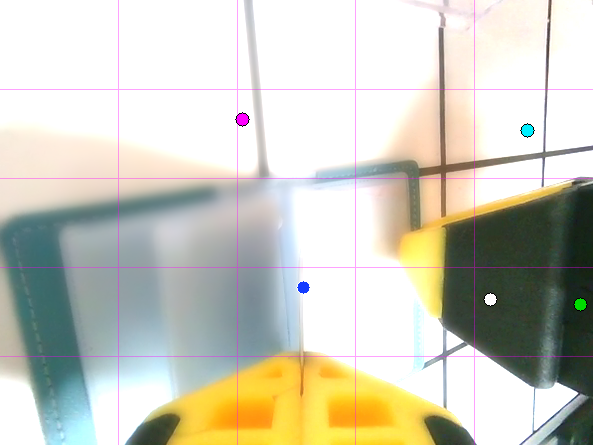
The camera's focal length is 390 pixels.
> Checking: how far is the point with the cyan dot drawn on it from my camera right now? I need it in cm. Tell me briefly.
23.4 cm or so.
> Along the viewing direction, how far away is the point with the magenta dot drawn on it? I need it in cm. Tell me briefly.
Close to 13.4 cm.
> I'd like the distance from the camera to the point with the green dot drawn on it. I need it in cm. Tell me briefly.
11.2 cm, roughly.
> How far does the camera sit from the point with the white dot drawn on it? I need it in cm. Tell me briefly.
Roughly 12.4 cm.
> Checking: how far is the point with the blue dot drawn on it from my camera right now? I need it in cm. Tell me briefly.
Roughly 14.9 cm.
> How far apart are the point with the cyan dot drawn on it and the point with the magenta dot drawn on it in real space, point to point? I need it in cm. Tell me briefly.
Just about 18.6 cm.
